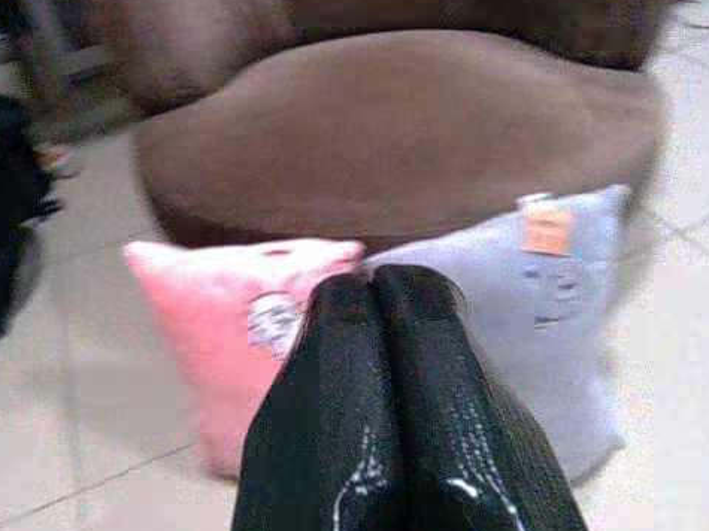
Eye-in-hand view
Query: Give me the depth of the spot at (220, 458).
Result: roughly 83.1cm
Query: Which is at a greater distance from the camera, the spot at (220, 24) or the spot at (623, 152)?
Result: the spot at (220, 24)
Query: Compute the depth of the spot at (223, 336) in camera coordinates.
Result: roughly 70.5cm
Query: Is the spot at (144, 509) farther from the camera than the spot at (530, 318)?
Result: yes
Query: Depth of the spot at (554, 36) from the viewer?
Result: roughly 94.2cm
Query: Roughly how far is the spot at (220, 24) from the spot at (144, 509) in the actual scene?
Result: roughly 74.9cm
